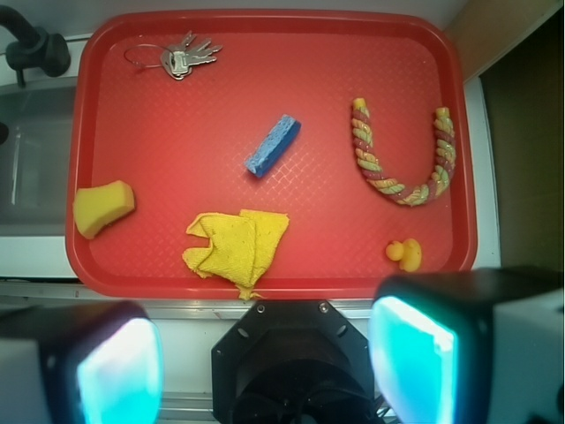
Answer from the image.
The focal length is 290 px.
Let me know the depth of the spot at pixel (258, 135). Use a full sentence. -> The camera is separated from the spot at pixel (258, 135) by 299 mm.
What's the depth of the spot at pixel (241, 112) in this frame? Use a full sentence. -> The spot at pixel (241, 112) has a depth from the camera of 301 mm.
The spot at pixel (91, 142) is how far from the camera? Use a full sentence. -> The spot at pixel (91, 142) has a depth from the camera of 293 mm.
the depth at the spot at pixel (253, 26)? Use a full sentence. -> The spot at pixel (253, 26) appears at a camera distance of 303 mm.
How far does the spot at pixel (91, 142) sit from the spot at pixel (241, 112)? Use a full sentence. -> Measured in 3D, the distance from the spot at pixel (241, 112) to the spot at pixel (91, 142) is 159 mm.
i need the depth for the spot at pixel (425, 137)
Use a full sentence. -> The estimated depth of the spot at pixel (425, 137) from the camera is 301 mm.
